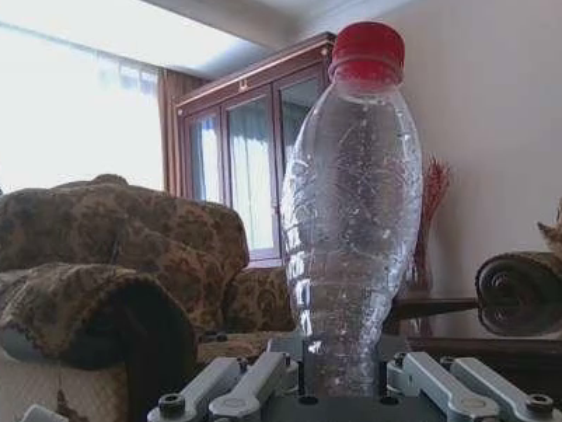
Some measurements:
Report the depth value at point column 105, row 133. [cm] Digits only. 390.5
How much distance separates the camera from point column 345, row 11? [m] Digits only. 3.723
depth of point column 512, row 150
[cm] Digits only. 287.0
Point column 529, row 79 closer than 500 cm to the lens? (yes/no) yes
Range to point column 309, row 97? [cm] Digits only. 326.3
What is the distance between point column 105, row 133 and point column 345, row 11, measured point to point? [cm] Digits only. 185.3
